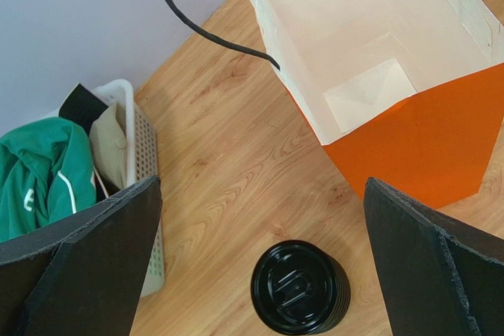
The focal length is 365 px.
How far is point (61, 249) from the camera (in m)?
0.077
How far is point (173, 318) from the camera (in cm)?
49.9
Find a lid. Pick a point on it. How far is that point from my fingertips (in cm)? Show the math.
Where the fingertips would meet: at (262, 189), depth ≈ 14.9 cm
Lid: at (300, 287), depth ≈ 37.2 cm
Ahead = object depth - fingertip depth = 37.2 - 14.9 = 22.3 cm
Right of the fingertips ≈ 3.8 cm
Down from the fingertips ≈ 12.9 cm
Total distance = √(ahead² + right² + down²) = √(22.3² + 3.8² + 12.9²) = 26.0 cm
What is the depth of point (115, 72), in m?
0.661
